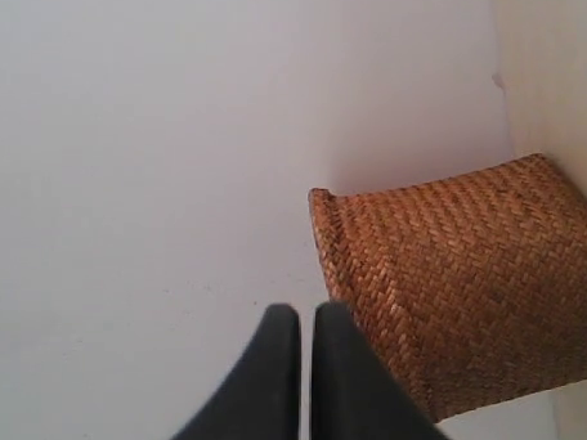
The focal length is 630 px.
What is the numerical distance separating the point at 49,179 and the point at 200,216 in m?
0.161

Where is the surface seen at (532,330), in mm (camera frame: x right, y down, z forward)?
(194, 89, 521)

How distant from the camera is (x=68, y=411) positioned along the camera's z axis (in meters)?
0.819

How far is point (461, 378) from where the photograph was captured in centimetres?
52.8

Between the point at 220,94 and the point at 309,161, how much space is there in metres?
0.123

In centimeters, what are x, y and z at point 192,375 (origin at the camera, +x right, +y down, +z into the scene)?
(-12.7, 19.4, 81.6)

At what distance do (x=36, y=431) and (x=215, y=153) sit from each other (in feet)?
1.437

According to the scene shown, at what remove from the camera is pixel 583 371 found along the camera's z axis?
0.561 metres

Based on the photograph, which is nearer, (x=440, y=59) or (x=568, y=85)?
(x=568, y=85)

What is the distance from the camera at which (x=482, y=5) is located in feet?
2.091

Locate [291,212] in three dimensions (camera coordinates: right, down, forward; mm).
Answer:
(-2, -8, 724)

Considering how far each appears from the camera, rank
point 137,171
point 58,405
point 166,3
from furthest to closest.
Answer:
point 58,405
point 137,171
point 166,3

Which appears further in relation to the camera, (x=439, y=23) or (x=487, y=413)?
(x=487, y=413)

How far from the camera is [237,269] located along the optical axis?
2.464 feet

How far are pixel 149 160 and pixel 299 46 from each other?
198mm

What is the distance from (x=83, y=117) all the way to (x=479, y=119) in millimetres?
423

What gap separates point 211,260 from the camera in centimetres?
74.1

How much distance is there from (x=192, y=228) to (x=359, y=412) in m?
0.649

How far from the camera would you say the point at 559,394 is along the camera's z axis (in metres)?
0.872

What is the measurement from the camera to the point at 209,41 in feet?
2.044

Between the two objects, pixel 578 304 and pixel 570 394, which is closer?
pixel 578 304

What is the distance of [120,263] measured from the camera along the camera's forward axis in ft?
2.389

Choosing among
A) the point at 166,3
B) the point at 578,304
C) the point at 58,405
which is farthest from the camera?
the point at 58,405
